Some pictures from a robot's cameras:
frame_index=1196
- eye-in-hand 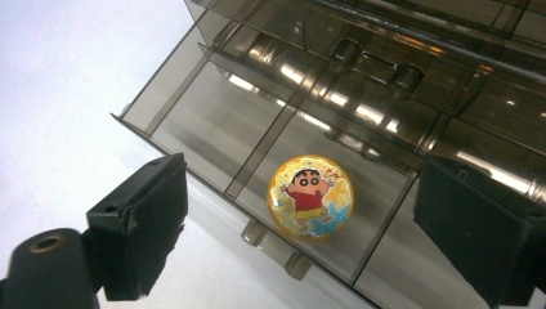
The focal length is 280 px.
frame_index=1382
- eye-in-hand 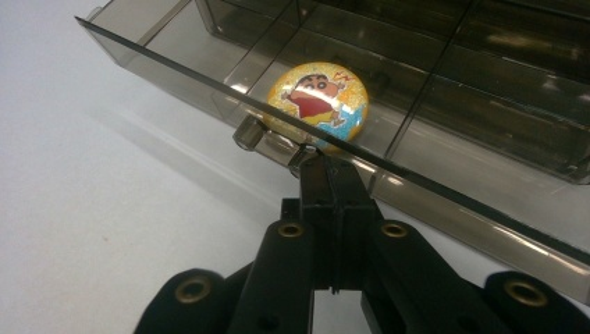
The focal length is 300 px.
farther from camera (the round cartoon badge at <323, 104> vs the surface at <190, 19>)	the surface at <190, 19>
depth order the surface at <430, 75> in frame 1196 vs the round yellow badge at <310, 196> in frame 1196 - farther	the round yellow badge at <310, 196> in frame 1196
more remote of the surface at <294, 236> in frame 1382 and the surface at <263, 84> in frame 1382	the surface at <263, 84> in frame 1382
